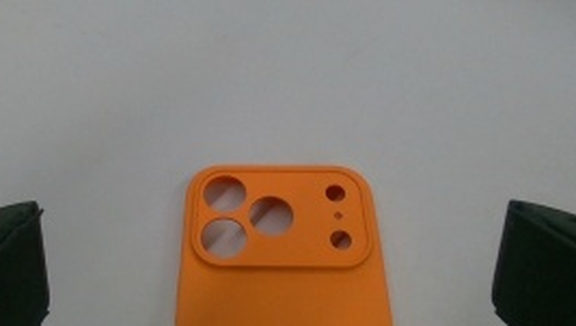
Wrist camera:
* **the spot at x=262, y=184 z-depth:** 190 mm
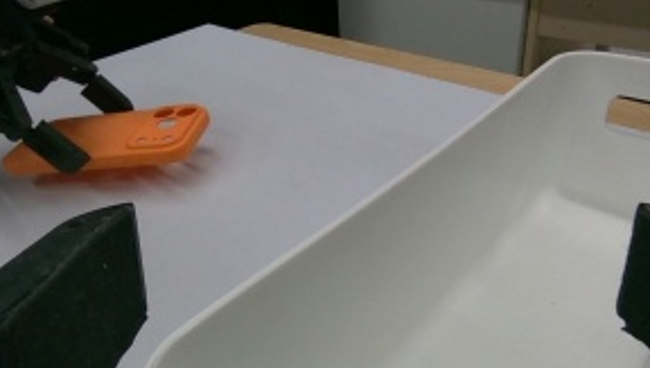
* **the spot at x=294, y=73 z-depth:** 543 mm
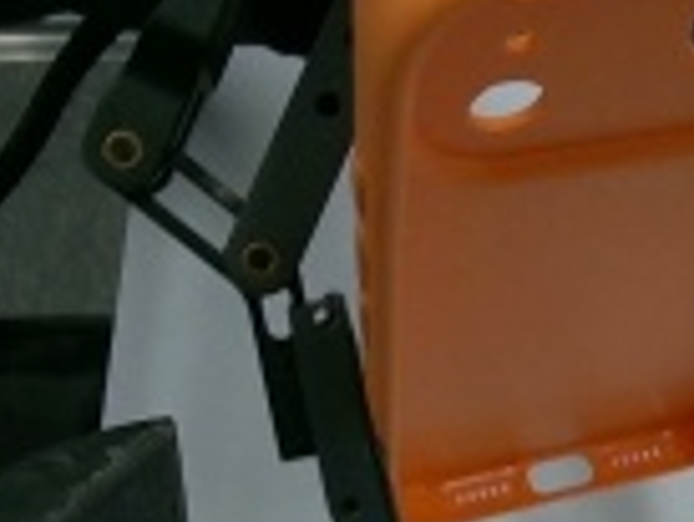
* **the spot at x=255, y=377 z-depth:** 286 mm
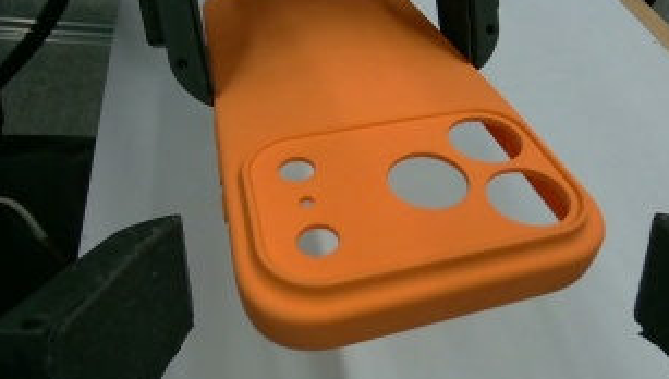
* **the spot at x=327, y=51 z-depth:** 140 mm
